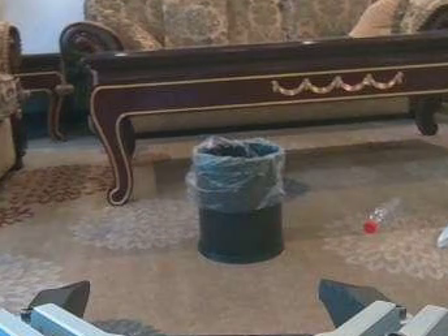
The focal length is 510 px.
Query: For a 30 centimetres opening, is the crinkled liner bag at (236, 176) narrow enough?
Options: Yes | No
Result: Yes
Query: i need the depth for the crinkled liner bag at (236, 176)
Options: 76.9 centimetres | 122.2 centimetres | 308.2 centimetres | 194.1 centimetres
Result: 122.2 centimetres
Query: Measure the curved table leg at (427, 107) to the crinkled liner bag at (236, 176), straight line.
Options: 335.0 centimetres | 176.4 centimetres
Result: 176.4 centimetres
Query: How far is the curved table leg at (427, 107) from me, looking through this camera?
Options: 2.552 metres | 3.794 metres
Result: 2.552 metres
